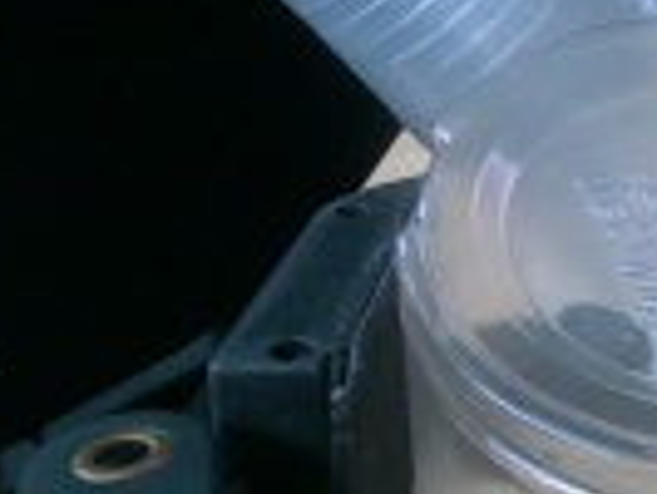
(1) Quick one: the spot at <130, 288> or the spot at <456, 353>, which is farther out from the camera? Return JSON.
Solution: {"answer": "spot at <130, 288>"}
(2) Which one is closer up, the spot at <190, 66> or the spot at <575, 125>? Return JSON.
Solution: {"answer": "spot at <575, 125>"}
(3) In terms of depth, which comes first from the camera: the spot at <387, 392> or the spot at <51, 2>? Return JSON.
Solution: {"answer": "spot at <387, 392>"}
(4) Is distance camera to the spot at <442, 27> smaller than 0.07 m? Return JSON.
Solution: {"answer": false}
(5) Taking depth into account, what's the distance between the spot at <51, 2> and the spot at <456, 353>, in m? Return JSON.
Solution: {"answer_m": 1.096}
